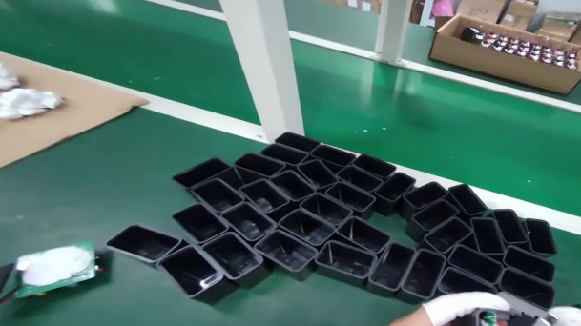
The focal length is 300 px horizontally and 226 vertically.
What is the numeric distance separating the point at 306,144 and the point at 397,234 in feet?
0.657

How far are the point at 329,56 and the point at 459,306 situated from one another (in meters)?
0.755

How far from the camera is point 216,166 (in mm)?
418

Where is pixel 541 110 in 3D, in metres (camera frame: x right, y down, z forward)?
(0.594, -0.174, 0.571)

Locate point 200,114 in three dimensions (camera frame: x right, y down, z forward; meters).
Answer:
(-0.133, -0.105, 0.579)

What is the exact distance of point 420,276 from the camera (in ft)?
1.038

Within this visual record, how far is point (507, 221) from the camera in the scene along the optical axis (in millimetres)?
302

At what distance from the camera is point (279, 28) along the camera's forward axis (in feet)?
1.083

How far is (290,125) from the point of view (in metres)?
0.453

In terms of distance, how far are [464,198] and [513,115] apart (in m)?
0.433

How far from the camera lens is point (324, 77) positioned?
0.706 m

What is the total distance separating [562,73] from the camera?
1.792 feet

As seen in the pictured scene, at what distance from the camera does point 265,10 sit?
0.995 feet

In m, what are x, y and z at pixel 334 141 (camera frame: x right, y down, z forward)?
(0.071, -0.049, 0.516)

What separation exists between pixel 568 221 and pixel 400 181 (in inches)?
10.32

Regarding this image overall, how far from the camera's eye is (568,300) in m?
0.262
